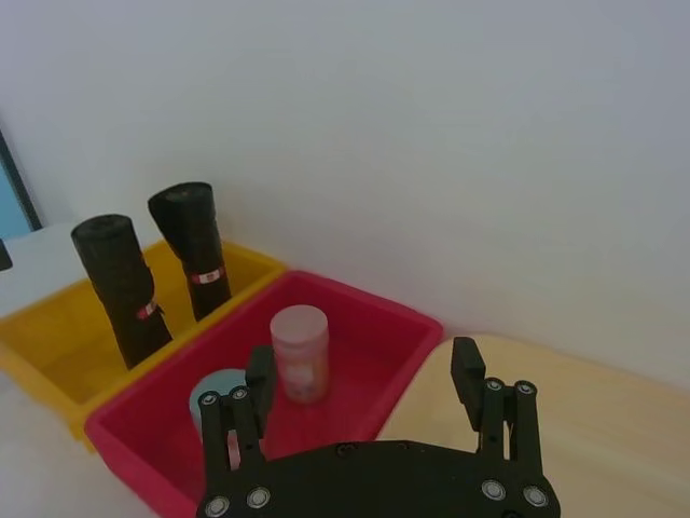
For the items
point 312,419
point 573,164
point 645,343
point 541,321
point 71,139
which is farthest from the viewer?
point 71,139

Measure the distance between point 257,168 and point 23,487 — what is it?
1.091ft

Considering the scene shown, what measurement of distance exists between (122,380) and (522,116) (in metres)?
0.349

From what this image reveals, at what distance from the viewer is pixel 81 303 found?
44.9 centimetres

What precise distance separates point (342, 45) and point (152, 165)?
322mm

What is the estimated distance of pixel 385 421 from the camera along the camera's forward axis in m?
0.292

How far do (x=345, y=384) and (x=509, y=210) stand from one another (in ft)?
0.708

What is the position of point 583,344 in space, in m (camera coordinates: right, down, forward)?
(0.184, 0.066, 0.326)

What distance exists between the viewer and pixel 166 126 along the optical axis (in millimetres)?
483

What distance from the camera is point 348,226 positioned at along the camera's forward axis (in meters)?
0.402

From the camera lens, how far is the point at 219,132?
0.440 m

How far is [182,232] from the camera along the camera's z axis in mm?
400

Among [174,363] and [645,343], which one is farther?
[174,363]

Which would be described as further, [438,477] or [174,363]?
[174,363]

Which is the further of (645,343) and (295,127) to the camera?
(295,127)

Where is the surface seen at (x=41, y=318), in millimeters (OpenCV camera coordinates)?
(-306, 60, 421)

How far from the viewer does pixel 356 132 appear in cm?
35.2

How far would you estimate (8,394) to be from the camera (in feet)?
1.314

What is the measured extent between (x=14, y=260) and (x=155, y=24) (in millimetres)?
413

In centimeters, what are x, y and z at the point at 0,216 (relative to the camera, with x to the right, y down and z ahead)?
(-66.2, -8.2, 80.1)

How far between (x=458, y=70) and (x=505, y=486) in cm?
26.3

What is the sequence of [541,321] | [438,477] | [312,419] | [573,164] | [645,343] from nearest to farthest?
[438,477]
[573,164]
[645,343]
[541,321]
[312,419]

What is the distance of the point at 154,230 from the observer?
1.965 ft
